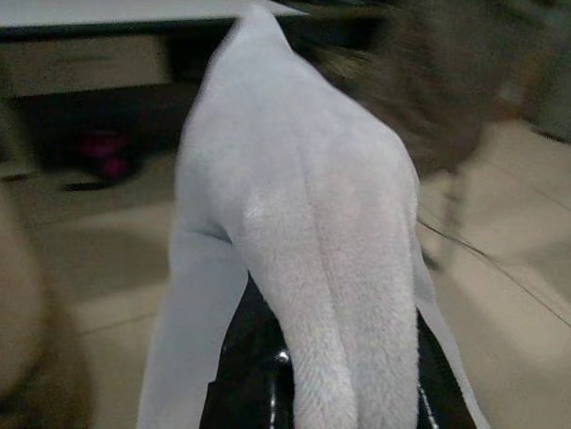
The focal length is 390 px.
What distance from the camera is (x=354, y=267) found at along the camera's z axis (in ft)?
0.20

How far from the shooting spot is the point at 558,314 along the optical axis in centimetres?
100.2

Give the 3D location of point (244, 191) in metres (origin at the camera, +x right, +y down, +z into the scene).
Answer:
(-0.008, -0.005, 0.077)

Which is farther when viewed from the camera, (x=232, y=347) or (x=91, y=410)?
(x=91, y=410)

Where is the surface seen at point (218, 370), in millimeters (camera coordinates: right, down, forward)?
(-11, 26, 65)

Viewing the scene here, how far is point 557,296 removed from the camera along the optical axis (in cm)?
104.7

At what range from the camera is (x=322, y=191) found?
0.07 m

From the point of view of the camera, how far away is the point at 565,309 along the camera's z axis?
101.2 cm

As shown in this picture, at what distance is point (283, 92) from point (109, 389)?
0.94 meters

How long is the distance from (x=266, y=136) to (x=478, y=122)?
2.876 feet

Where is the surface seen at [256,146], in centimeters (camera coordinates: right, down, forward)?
(-0.6, -1.4, 8.1)

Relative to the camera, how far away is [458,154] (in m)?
0.88

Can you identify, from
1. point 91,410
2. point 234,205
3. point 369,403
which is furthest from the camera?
point 91,410

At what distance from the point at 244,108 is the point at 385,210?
0.160 ft

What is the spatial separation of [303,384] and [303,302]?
12mm

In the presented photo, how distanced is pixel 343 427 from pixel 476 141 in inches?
37.26

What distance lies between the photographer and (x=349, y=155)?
0.231ft

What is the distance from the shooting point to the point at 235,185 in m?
0.08

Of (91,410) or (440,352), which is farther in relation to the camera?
(91,410)

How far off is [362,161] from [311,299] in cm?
2.7

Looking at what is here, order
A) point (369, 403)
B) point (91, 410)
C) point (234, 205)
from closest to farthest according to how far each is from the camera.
point (369, 403), point (234, 205), point (91, 410)

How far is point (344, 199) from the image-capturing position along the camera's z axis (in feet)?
0.21

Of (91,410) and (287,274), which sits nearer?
(287,274)
